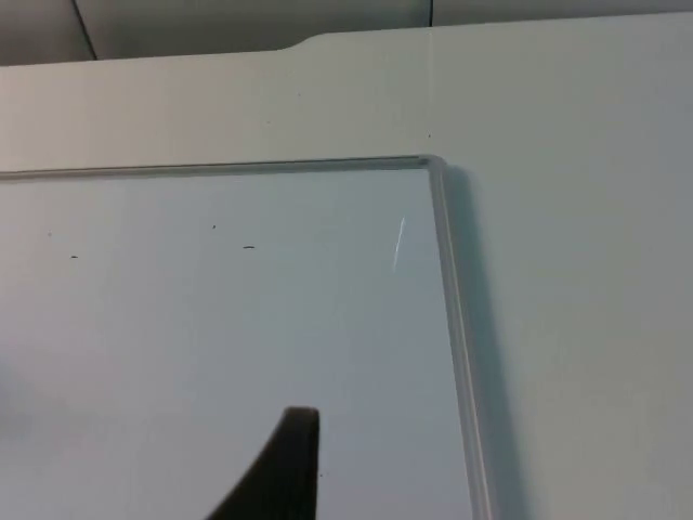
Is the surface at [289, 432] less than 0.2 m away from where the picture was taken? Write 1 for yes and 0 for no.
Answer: 1
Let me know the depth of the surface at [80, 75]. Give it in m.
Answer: About 0.709 m
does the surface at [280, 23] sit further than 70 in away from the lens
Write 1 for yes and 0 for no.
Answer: 0
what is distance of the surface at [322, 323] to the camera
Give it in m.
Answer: About 0.464 m
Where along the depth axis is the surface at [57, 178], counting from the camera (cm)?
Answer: About 59.0 cm
